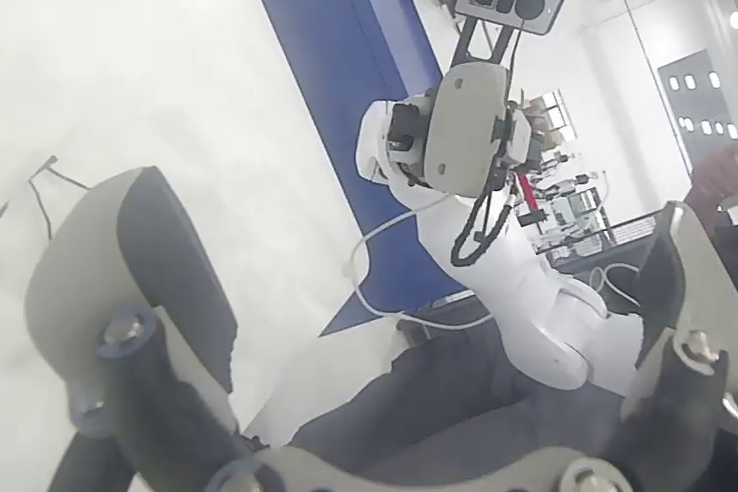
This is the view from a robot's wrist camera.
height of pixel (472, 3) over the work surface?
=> 294 millimetres.
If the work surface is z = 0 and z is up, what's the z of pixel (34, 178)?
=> 0 millimetres.
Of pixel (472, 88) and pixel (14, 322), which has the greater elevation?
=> Pixel (472, 88).
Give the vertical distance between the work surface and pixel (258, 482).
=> 249 millimetres.
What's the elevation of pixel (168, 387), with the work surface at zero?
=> 234 millimetres.
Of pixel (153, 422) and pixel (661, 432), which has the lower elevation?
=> Pixel (153, 422).
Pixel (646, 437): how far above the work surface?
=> 296 millimetres.
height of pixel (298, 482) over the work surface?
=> 253 millimetres.
